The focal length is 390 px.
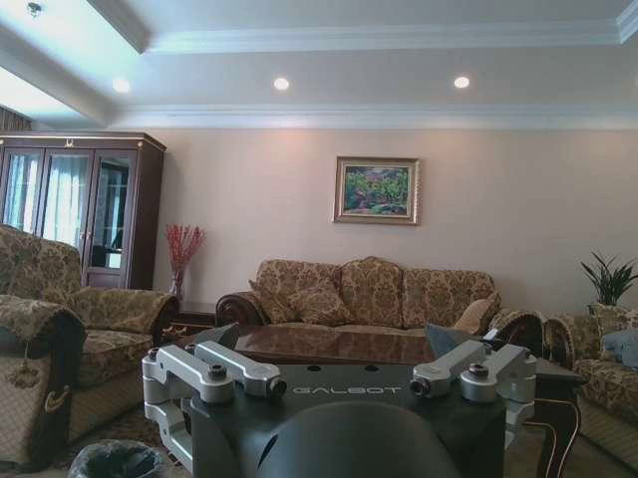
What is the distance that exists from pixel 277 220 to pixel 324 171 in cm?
66.4

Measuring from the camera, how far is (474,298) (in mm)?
3207

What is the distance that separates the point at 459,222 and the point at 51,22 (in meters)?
3.62

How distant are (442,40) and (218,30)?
1.65m

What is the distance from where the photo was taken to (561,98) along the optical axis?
3.45 metres

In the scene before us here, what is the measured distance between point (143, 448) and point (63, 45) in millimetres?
3203

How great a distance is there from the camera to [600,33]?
263.2 cm

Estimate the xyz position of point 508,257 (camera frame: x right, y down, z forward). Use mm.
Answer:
(1772, 141, 3535)

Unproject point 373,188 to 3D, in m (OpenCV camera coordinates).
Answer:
(0.566, -0.511, 3.745)

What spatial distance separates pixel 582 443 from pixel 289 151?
3.18 meters

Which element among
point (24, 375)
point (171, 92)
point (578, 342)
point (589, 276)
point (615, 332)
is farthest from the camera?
point (171, 92)

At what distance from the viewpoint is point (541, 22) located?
104.74 inches

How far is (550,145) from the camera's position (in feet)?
11.76

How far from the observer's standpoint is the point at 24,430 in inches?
59.24

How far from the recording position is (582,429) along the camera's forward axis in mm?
2098

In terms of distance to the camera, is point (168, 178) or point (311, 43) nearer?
point (311, 43)

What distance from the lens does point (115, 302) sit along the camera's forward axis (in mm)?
2408

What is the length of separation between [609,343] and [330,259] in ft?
7.37

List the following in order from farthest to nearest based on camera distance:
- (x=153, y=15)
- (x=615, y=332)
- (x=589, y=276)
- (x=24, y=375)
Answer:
(x=589, y=276) → (x=153, y=15) → (x=615, y=332) → (x=24, y=375)

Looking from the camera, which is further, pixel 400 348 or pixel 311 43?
pixel 311 43

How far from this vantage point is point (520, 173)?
11.787 ft

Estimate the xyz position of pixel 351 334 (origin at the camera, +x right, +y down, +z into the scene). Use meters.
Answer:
(0.220, 0.547, 2.312)

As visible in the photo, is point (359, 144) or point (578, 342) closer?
point (578, 342)
